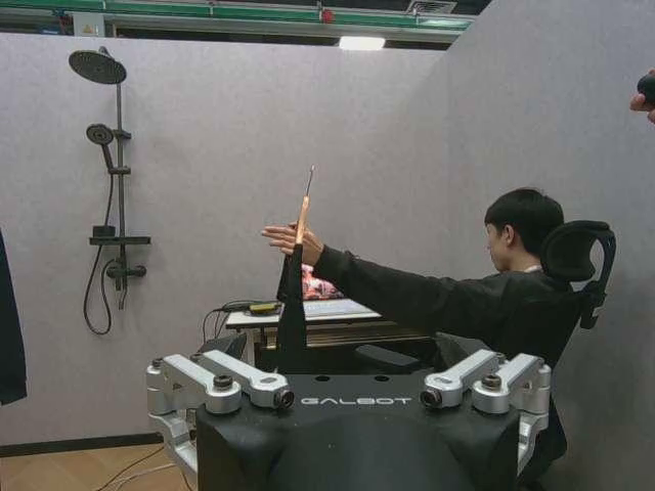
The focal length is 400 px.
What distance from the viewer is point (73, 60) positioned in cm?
167.1

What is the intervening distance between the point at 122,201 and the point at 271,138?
2.760 ft

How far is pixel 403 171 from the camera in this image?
2.296 m

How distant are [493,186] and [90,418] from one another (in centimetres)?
235.7

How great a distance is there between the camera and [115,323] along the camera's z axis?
2.096m

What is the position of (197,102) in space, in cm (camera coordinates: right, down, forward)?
(-67.6, -77.8, 213.3)

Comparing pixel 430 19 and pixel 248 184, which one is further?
pixel 430 19

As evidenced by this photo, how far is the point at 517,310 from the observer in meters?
0.976

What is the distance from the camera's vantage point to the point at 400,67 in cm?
228.0

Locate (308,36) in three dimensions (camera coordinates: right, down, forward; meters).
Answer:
(-0.159, -2.275, 4.275)

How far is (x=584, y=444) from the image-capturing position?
1.329 meters

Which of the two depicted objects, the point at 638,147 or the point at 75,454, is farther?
the point at 75,454

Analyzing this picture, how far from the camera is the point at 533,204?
3.706 feet

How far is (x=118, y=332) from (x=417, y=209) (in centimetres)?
176.8

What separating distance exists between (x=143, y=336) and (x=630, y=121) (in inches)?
88.23

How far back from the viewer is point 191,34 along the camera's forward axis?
159.90 inches
